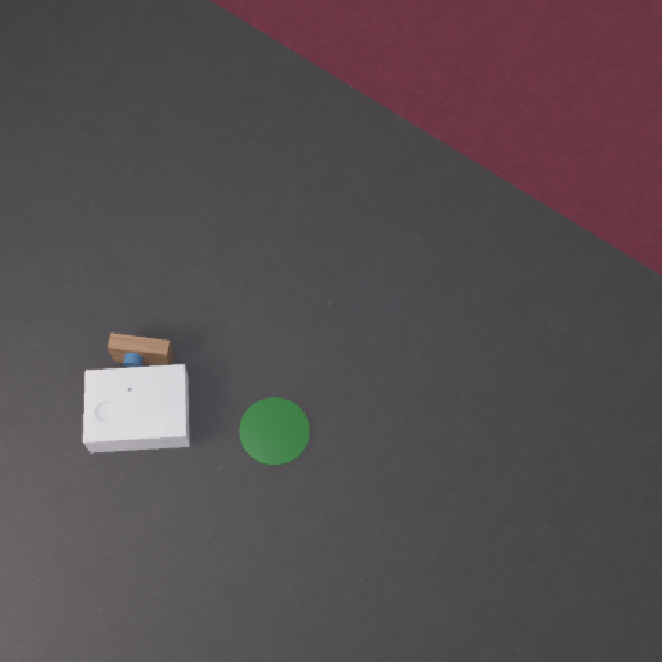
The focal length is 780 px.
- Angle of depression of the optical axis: 65°
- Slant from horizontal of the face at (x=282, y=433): 0°
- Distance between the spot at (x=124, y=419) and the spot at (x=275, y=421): 20.3 cm
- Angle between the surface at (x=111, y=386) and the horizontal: 0°
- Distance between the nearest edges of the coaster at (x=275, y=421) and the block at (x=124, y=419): 6.8 cm
